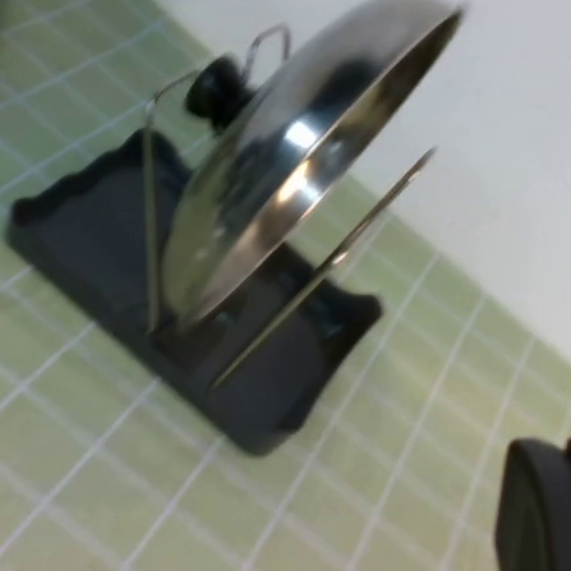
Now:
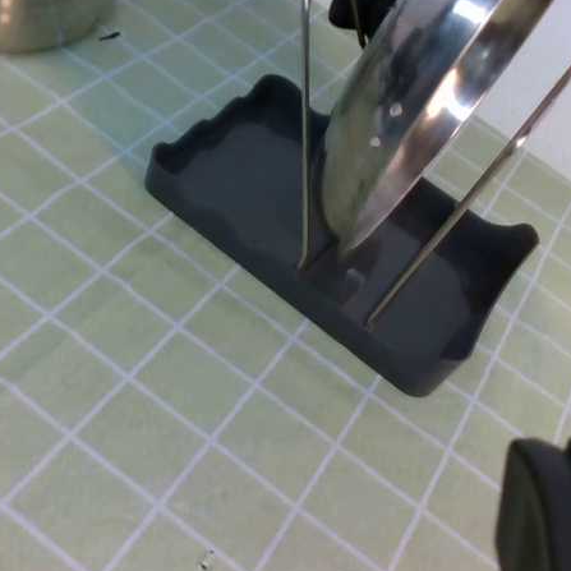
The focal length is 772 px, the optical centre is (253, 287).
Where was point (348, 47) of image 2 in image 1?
hidden
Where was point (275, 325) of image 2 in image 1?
[123, 384]
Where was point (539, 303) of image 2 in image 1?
[384, 364]
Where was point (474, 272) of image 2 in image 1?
[326, 333]
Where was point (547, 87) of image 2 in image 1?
[412, 156]
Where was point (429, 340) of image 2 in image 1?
[275, 400]
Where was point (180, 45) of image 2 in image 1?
[60, 88]
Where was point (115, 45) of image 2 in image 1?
out of view
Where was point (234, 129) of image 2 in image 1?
[105, 180]
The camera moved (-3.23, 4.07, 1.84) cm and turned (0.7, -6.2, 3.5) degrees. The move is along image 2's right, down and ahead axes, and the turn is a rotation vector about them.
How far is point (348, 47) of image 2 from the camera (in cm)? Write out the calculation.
In image 1: hidden, so can't triangulate
Depth by eye ≈ 59.1 cm
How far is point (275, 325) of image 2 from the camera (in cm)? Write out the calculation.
In image 1: (123, 384)
Lens distortion: small
With the camera's turn undone = (123, 384) rotated by (-0.7, 6.2, -3.5) degrees = (214, 398)
Parallax in y = 398 - 325 = 73 px
Pixels from centre = 398 - 287 = 111 px
Depth = (focal length × move down - pixels from centre × move ahead) / parallax = (772 × 4.07 - 111 × 1.84) / 73 = (3142.04 - 204.24) / 73 = 2937.8 / 73 = 40.2 cm
